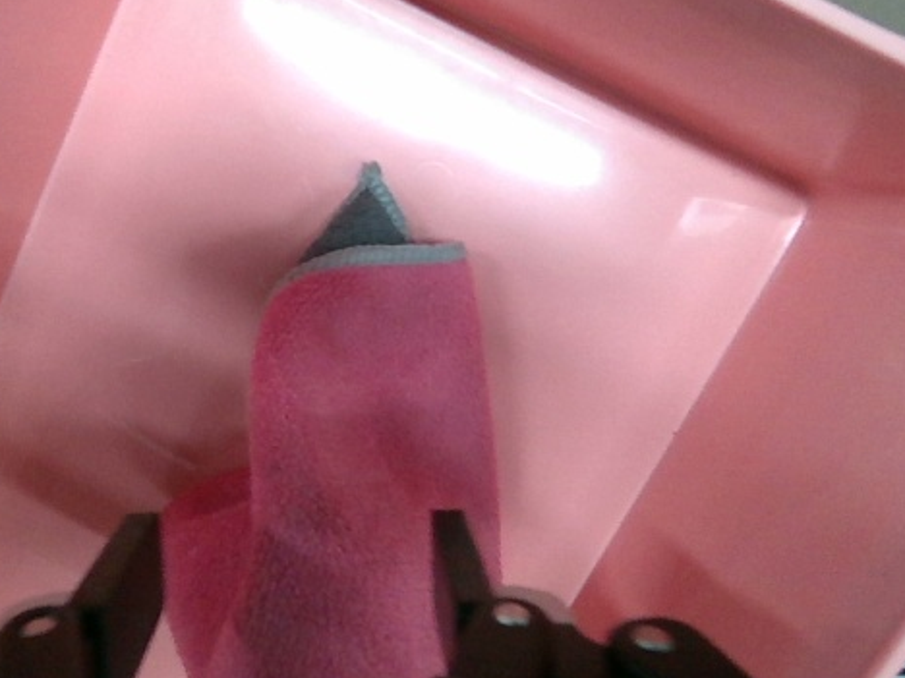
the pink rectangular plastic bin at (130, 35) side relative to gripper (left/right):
left
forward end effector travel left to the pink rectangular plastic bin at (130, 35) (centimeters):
8
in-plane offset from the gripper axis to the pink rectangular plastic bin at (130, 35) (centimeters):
5 left, 12 up
